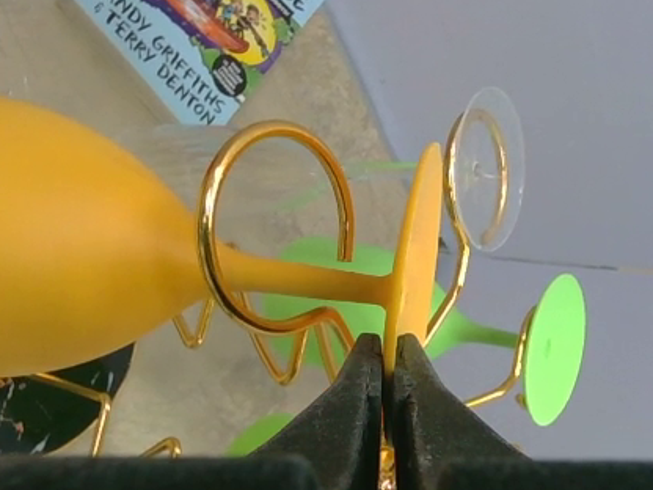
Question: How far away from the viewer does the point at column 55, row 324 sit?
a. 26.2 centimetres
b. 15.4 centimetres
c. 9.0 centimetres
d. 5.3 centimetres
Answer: b

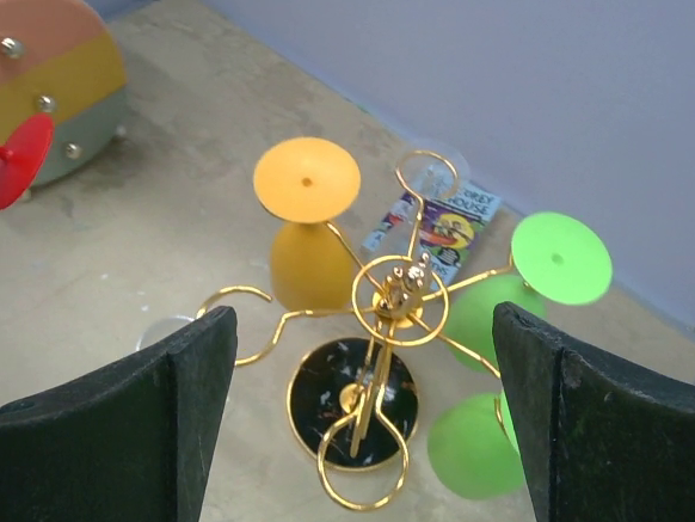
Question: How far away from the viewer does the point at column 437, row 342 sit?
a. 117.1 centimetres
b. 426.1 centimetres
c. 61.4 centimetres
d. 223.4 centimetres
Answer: c

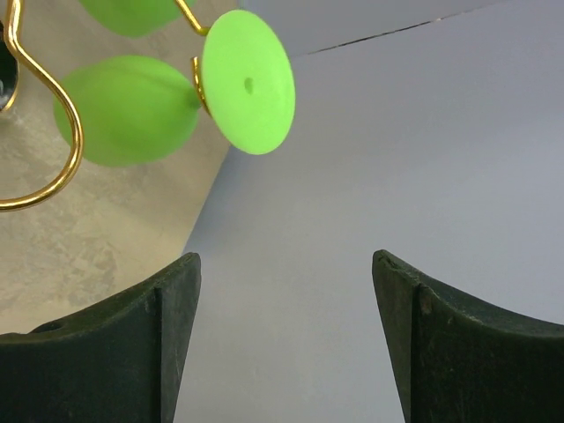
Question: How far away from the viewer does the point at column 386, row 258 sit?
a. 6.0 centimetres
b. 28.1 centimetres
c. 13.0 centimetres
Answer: c

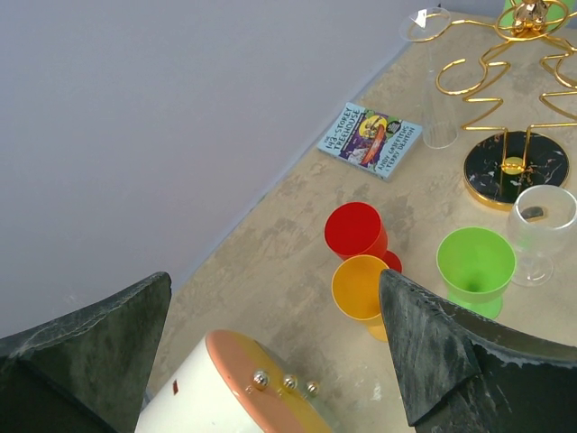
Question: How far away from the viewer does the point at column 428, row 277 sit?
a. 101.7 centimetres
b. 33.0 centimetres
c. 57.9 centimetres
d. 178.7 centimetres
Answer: c

